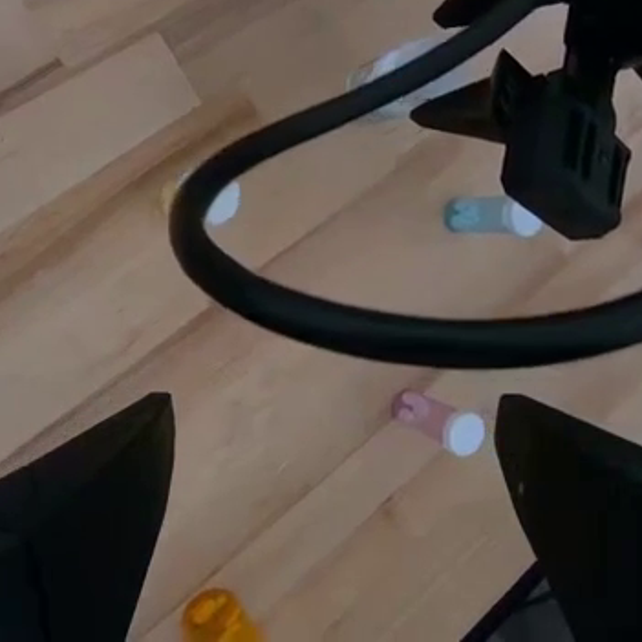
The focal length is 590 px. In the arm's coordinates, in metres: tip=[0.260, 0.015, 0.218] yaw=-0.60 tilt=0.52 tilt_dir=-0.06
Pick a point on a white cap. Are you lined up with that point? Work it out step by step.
White cap: pixel (465, 423)
Where the gripper would land: (121, 319)
Gap right in the picture ≈ 0.183 m
Gap up in the picture ≈ -0.064 m
Picture right, in the arm's axes = (cos(yaw), sin(yaw)) = (cos(-0.60), sin(-0.60)) = (0.825, -0.565)
Picture up, in the arm's axes = (-sin(yaw), cos(yaw)) = (0.565, 0.825)
Move = gap right × picture right + gap up × picture up = 0.183 × (0.825, -0.565) + (-0.064) × (0.565, 0.825) = (0.115, -0.156) m
Goal = tip + move = (0.260, 0.015) + (0.115, -0.156) = (0.375, -0.141) m
Distance to move = √(0.115² + (-0.156)²) = 0.194 m
Lined up (within 0.02 m)? 0.194 ≥ 0.02, so no
